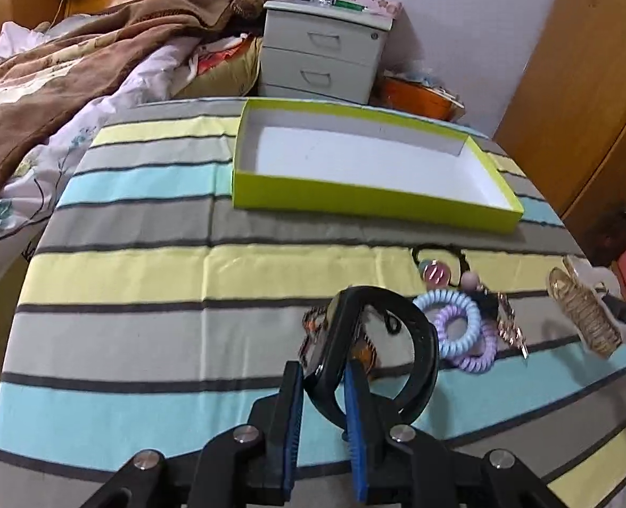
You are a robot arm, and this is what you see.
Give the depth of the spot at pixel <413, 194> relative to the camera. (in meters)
0.252

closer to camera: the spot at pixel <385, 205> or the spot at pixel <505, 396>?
spot at pixel <505, 396>

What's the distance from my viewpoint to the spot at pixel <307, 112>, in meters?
0.342

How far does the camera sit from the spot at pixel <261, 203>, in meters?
0.249

